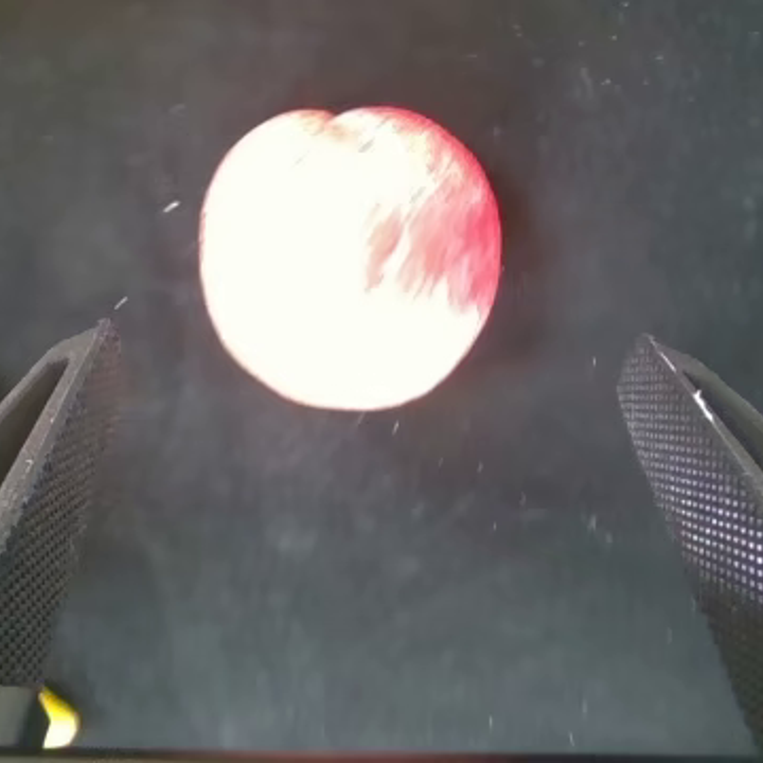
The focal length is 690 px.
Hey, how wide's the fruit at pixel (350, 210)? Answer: 6.3 centimeters
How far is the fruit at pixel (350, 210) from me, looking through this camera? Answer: 12.9 centimeters
